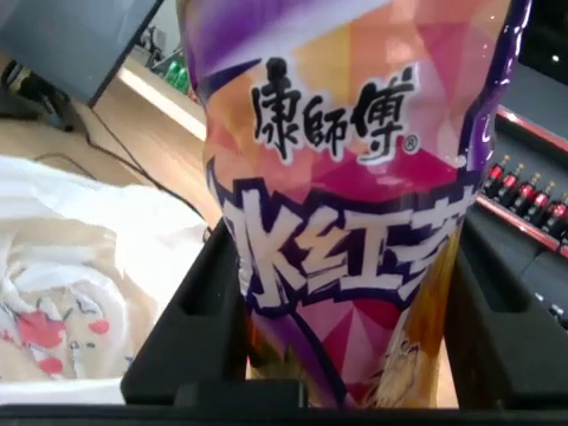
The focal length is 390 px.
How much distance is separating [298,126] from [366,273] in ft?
0.097

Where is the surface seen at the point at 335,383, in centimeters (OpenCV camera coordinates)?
(1.1, 3.7, 8.3)

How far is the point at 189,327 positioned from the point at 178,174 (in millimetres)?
637

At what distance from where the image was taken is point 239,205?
2.77 inches

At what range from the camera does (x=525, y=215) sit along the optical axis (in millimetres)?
1751

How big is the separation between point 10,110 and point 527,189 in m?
1.941

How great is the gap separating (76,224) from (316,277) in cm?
38.6

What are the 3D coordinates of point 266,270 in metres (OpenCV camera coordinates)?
(-0.003, 0.011, 0.074)

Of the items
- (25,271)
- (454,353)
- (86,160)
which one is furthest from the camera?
(86,160)

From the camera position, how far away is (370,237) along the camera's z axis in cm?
6.6

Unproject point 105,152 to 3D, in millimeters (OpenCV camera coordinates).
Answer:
(-332, -114, 751)

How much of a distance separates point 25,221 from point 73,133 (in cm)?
43.0

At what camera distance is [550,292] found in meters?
1.835

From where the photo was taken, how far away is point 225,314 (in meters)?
0.080

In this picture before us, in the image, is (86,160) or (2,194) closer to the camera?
(2,194)

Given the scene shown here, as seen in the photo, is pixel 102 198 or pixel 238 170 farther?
pixel 102 198

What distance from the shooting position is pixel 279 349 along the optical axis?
8.3 centimetres

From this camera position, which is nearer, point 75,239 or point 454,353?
point 454,353

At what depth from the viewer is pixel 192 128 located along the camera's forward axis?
563 millimetres

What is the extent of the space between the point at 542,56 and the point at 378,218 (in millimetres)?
2467

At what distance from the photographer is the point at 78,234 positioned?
39.9cm

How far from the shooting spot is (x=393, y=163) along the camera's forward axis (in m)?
0.061

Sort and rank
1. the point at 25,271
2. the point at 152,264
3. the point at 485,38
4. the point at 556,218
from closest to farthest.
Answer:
1. the point at 485,38
2. the point at 152,264
3. the point at 25,271
4. the point at 556,218
